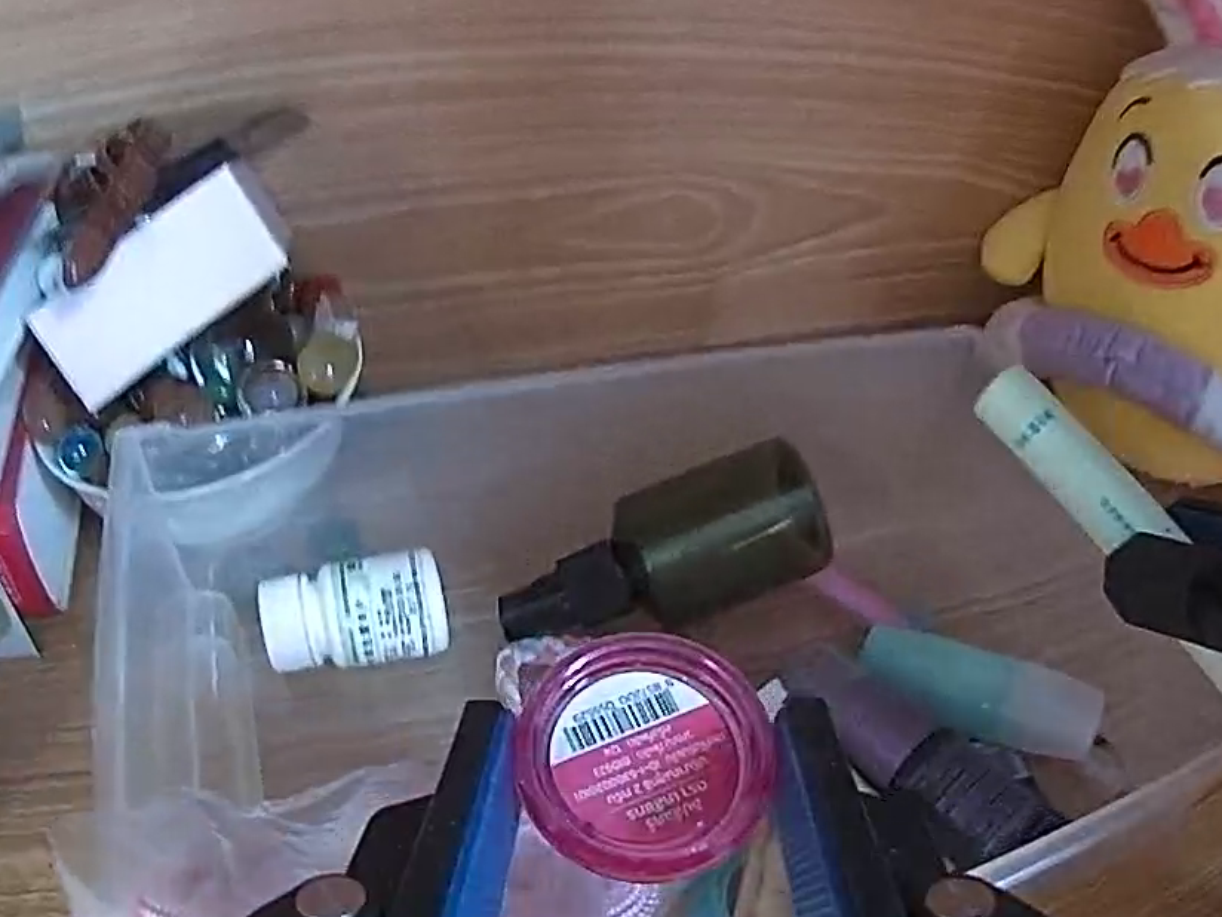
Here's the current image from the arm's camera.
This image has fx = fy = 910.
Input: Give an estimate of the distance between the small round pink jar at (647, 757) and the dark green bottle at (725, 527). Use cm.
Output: 13.4
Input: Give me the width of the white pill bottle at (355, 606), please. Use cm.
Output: 2.8
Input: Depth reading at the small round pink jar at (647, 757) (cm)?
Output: 11.9
